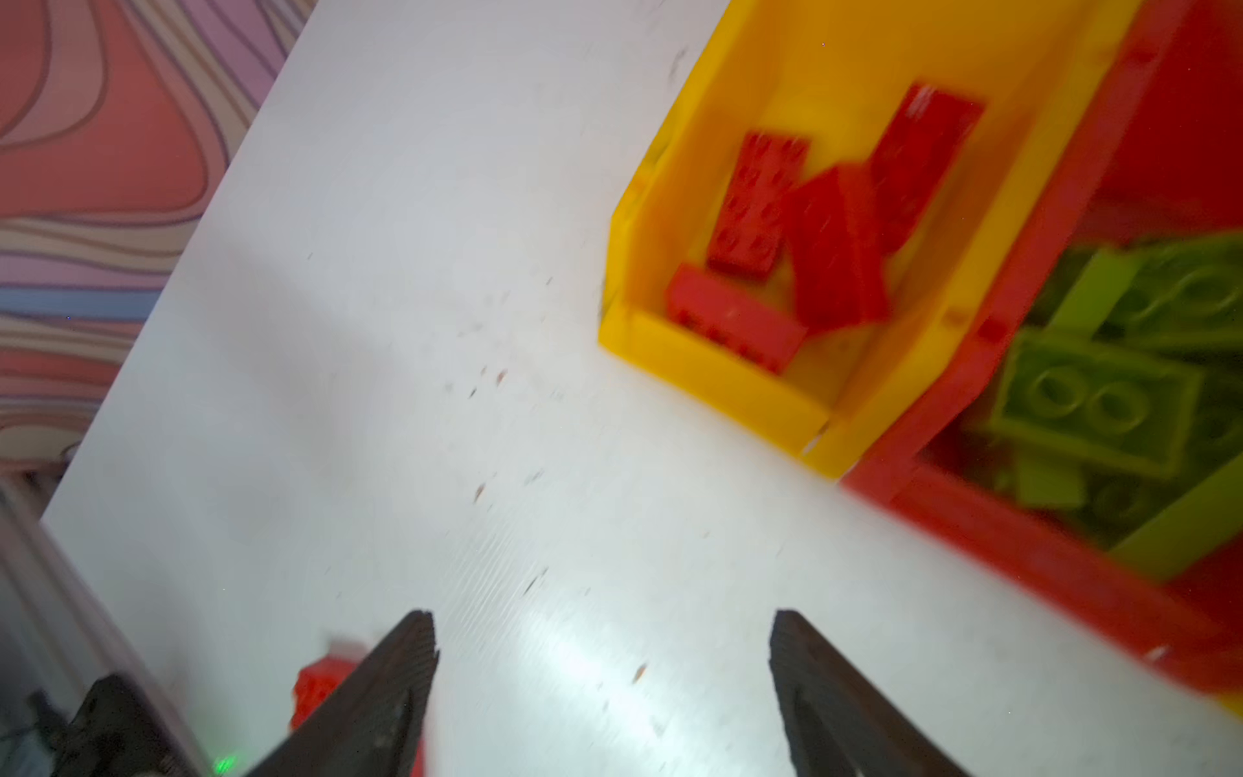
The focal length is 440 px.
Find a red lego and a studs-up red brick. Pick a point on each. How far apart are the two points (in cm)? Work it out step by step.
Red lego: pixel (744, 247), depth ≈ 21.1 cm
Studs-up red brick: pixel (934, 120), depth ≈ 19.4 cm
Gap across the image ≈ 9.2 cm
Depth gap = 21.1 − 19.4 = 1.7 cm
Distance = √(gap across the image² + depth gap²) = √(9.2² + 1.7²) = 9.4 cm
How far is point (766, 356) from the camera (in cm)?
19.1
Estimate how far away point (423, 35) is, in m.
0.320
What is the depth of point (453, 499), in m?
0.258
